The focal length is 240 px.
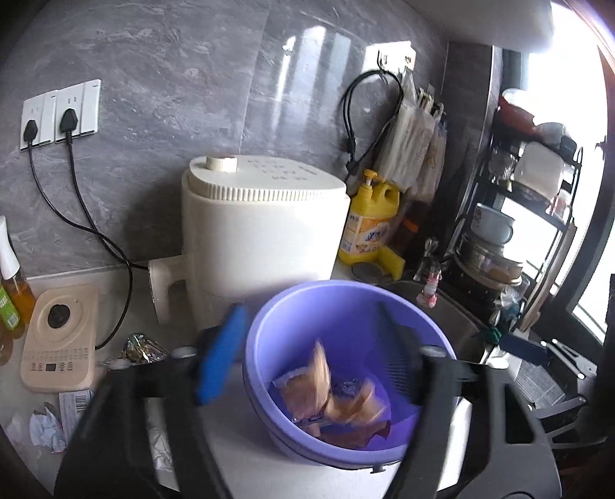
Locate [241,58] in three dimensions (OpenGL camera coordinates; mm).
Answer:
(-109, 317, -292)

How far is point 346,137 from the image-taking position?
0.487m

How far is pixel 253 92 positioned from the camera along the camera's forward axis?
0.339 metres

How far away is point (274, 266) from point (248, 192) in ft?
0.280

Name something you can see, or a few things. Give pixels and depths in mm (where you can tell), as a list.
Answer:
- black dish rack (540, 207)
- beige cooker (58, 338)
- white appliance (261, 230): 219 mm
- purple plastic basin (265, 330): 192 mm
- foil wrapper (142, 347): 239 mm

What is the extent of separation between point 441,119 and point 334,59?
1.172 ft

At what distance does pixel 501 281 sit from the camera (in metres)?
0.437

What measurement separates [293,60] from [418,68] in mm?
401

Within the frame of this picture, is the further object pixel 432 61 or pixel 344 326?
pixel 432 61

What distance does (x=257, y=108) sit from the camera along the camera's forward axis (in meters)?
0.361

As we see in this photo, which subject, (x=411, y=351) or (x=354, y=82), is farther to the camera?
(x=354, y=82)

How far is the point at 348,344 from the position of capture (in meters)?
0.287

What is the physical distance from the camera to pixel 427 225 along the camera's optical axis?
0.643 metres

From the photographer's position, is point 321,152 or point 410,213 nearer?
point 321,152

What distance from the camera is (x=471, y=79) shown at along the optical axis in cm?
46.0

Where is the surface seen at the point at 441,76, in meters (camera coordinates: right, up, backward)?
(0.436, 0.554, -0.525)

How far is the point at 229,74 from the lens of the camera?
29.9cm

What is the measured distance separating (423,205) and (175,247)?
0.659 metres
